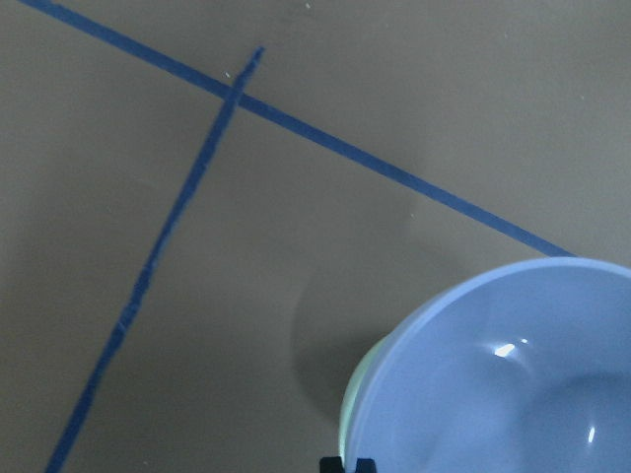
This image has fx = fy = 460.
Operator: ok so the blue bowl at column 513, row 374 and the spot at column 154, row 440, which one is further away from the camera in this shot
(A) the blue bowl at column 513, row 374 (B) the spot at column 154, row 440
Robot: B
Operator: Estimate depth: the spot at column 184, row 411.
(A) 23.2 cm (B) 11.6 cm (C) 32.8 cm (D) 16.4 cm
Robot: C
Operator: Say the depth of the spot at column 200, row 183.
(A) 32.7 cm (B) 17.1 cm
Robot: A
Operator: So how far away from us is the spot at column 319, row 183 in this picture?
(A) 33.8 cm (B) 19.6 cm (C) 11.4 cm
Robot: A
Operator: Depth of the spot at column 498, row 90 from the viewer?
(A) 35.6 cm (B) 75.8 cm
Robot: A
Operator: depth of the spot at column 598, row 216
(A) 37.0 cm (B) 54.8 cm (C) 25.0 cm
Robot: A
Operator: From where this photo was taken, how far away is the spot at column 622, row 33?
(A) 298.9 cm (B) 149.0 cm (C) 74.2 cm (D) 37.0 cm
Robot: D
